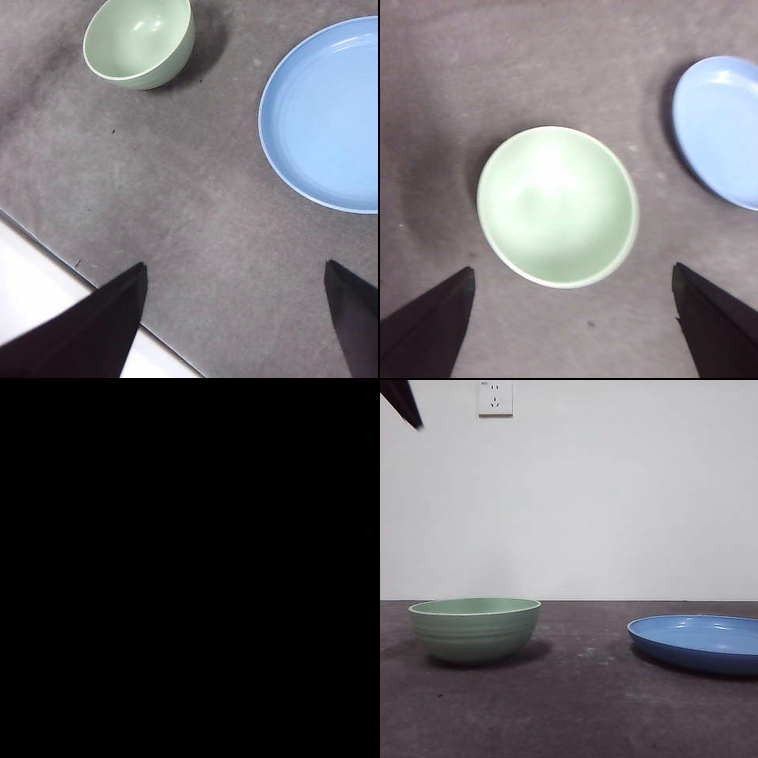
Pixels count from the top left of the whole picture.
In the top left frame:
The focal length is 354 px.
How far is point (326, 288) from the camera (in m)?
0.122
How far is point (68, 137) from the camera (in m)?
0.449
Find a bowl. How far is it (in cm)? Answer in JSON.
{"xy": [139, 41], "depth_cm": 45.1}
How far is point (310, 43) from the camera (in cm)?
36.5
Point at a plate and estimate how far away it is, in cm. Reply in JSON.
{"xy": [371, 113], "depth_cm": 34.4}
